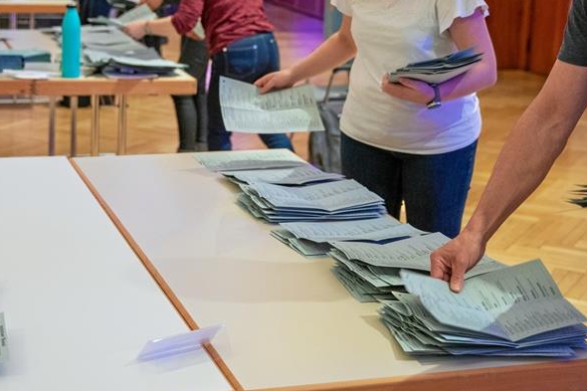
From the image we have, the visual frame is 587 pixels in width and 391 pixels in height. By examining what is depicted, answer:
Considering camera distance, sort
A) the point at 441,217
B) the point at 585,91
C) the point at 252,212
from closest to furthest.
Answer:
the point at 585,91
the point at 252,212
the point at 441,217

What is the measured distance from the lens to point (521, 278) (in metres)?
1.80

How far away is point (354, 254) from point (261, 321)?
0.27 metres

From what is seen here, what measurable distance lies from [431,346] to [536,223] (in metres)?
3.36

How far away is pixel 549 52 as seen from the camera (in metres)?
8.70

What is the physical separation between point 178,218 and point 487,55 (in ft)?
2.89

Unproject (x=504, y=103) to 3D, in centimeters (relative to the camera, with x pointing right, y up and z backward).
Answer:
(150, 65, -758)

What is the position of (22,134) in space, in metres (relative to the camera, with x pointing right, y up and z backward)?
(-1.62, 0.36, -6.21)

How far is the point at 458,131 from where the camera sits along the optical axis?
274cm

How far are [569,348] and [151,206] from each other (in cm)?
104

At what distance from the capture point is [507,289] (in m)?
1.78

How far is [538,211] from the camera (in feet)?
16.5

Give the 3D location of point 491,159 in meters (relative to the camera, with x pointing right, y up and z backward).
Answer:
(1.11, 0.20, -5.98)

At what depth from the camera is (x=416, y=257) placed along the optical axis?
1.93 m

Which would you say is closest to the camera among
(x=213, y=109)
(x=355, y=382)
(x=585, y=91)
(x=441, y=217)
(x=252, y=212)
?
(x=355, y=382)

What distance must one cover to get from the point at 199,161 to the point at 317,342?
1178 millimetres

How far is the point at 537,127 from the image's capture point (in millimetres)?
1985

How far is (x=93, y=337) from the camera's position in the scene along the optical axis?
1.65 m

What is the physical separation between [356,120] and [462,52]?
0.47 m

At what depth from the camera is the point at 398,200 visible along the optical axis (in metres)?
2.91

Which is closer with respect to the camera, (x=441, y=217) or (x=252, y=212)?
(x=252, y=212)

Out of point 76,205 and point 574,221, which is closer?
point 76,205

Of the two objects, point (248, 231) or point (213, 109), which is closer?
point (248, 231)
